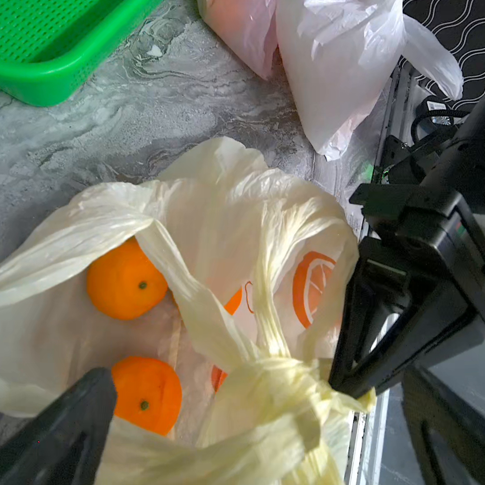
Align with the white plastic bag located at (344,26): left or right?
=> right
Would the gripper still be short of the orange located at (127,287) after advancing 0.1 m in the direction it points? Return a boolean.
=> True
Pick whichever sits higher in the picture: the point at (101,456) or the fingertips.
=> The fingertips
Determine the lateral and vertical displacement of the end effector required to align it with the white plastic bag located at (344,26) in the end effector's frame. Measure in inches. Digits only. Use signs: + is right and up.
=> [4.0, 4.6]
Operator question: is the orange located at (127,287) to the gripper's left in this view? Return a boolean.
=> True
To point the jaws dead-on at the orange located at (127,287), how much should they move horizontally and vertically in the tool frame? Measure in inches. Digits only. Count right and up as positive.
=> [-5.0, -3.7]
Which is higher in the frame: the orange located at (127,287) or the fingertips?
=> The orange located at (127,287)
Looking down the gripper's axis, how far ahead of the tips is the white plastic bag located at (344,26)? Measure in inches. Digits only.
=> 14.2
